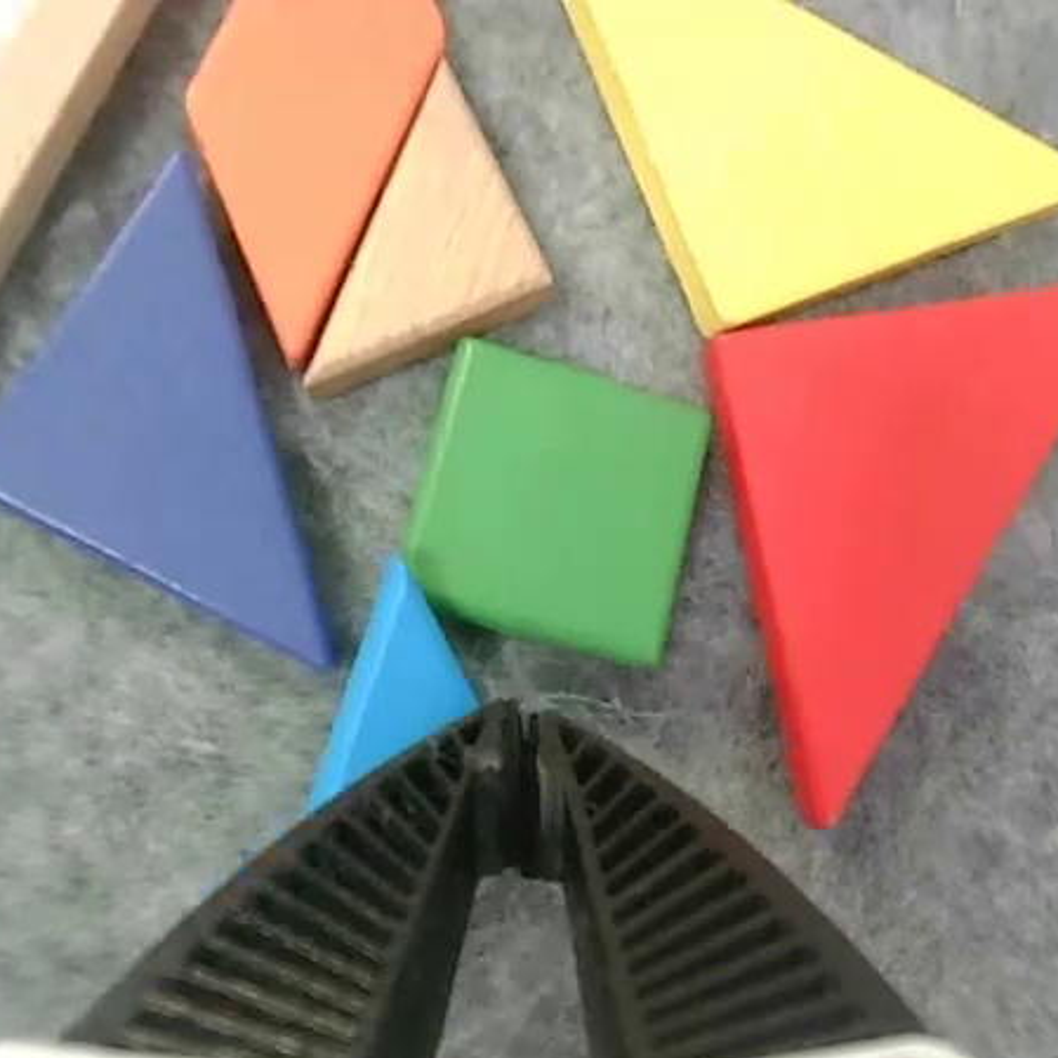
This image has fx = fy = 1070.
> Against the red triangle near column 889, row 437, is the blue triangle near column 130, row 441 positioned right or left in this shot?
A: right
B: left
B
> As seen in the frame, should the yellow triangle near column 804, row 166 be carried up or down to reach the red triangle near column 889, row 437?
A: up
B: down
B
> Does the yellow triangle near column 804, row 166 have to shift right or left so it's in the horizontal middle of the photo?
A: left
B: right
A
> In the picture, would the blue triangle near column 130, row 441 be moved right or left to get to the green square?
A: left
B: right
B
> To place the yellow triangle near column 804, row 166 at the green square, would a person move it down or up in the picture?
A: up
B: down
B
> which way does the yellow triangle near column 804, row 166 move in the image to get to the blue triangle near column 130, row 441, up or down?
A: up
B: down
B
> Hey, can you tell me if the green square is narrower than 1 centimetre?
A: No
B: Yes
A
